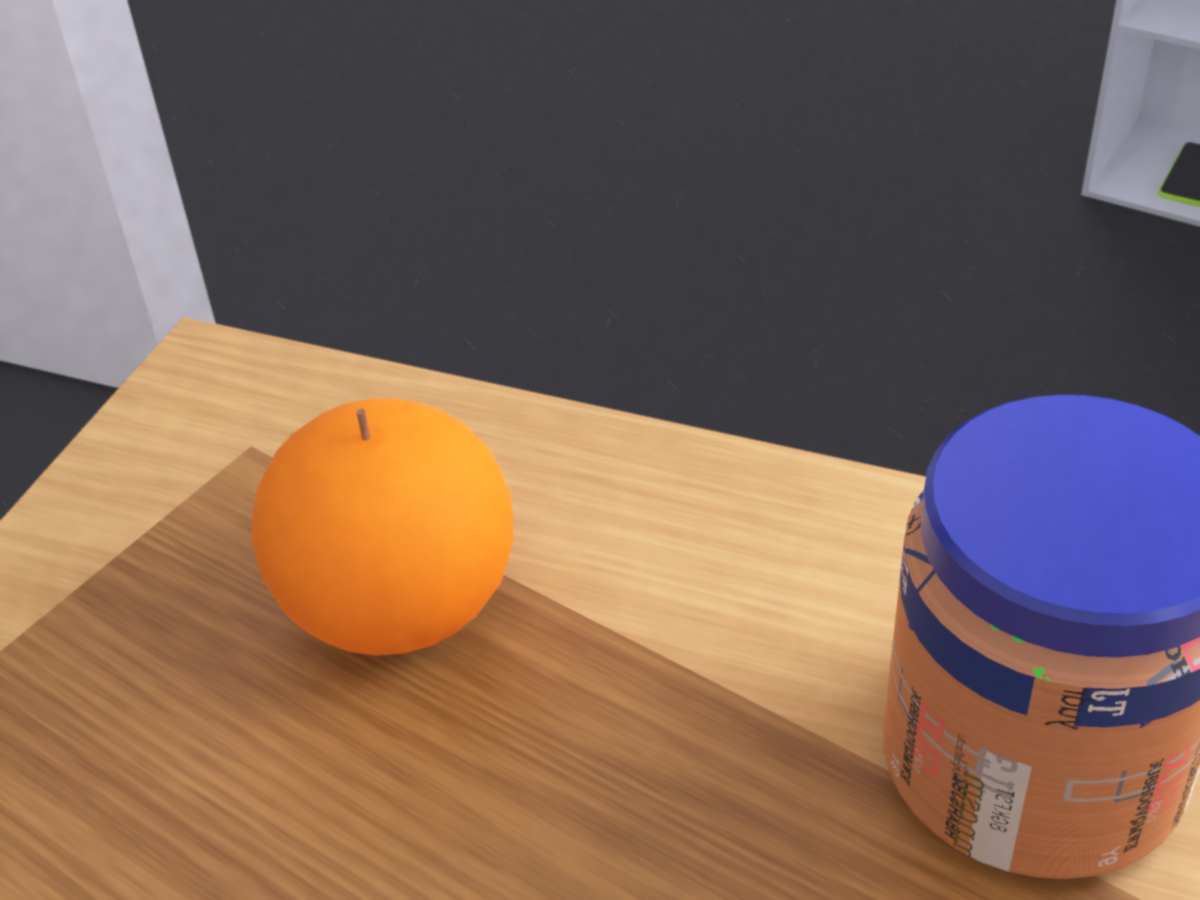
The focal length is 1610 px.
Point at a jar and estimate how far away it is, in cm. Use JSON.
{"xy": [1051, 637], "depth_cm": 36.7}
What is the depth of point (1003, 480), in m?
0.39
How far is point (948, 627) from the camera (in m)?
0.39
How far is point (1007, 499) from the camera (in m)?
0.39
